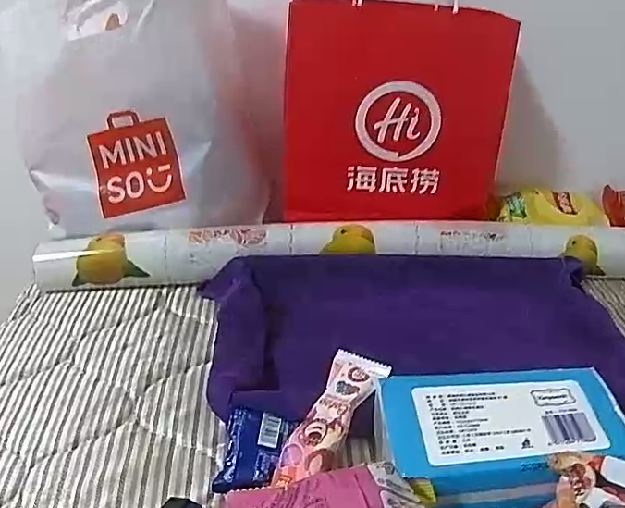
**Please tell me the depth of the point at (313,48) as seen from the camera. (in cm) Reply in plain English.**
Looks like 51.9 centimetres.

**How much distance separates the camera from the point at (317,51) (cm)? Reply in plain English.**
52.1 centimetres from the camera.

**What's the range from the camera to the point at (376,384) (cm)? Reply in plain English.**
That's 35.6 centimetres.

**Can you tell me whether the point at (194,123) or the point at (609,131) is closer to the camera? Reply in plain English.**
Looks like the point at (194,123).

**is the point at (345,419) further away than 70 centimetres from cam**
No

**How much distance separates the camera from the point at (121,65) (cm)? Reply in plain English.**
Depth: 48.2 centimetres.

